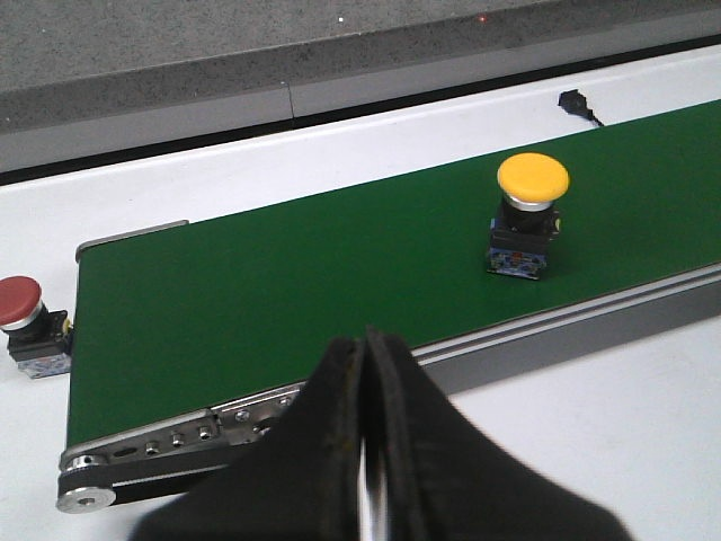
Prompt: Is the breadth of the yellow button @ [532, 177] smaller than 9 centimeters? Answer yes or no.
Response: yes

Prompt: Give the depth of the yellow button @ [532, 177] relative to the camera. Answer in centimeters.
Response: 30.7 centimeters

